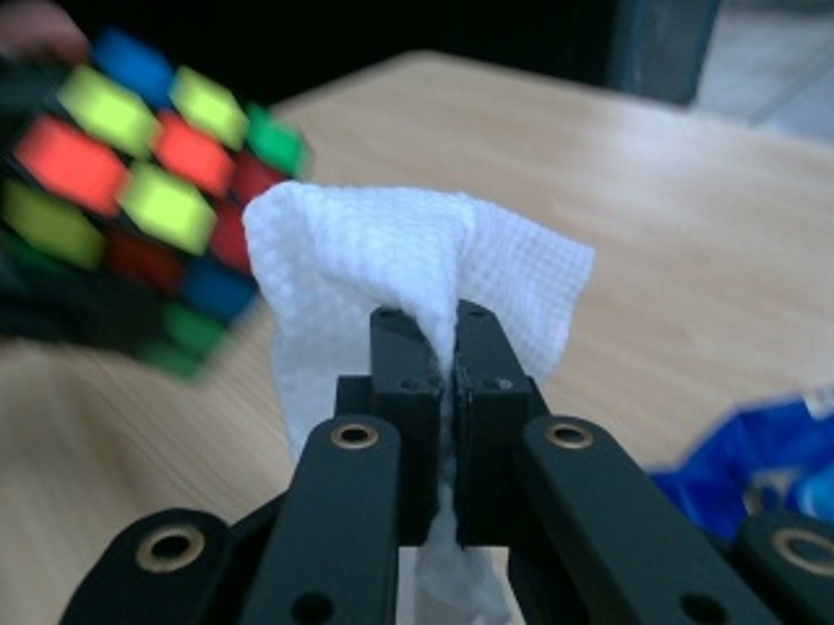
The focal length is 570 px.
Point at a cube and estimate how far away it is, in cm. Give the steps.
Pixel: (144, 196)
Opposite edges: (125, 188), (211, 231)
Apparent size = √((211 − 125)² + (231 − 188)²) = 96 px
Real size ≈ 2.2 cm
Depth = focal length × real size ÷ apparent size = 570 × 2.2 ÷ 96 = 13.1 cm
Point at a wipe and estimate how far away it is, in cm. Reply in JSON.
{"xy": [405, 266], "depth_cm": 9.6}
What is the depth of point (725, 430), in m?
0.186
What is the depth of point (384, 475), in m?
0.062
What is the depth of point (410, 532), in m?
0.080
